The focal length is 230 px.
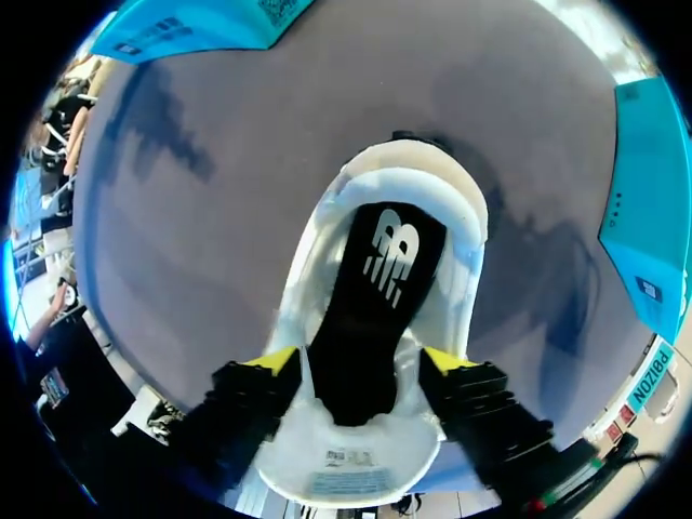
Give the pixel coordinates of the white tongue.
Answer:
(346, 460)

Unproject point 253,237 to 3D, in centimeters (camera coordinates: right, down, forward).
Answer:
(-9.5, -2.5, 18.3)

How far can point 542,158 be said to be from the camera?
0.145m

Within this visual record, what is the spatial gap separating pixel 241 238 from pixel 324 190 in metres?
0.088

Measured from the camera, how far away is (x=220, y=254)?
19.0cm

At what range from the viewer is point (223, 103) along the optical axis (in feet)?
0.482

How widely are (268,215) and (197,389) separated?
323 mm

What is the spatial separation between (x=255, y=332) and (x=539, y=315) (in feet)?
0.998

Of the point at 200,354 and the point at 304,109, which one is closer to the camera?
the point at 304,109

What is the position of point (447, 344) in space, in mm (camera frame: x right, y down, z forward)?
(41, 38, 100)

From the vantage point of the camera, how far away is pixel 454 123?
0.147m

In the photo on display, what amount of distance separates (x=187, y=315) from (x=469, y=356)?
32.9cm

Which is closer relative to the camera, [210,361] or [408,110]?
[408,110]

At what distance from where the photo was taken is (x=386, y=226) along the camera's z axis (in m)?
0.130

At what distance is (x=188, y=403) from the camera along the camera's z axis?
28.3 cm

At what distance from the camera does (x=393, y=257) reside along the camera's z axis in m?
0.133

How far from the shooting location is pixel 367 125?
0.153 m

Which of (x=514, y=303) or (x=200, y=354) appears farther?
(x=200, y=354)
